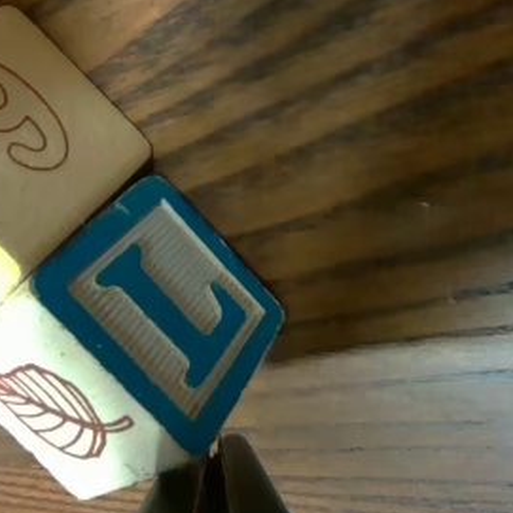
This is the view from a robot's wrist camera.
the pale block seen at 106,366 breadth	42 millimeters
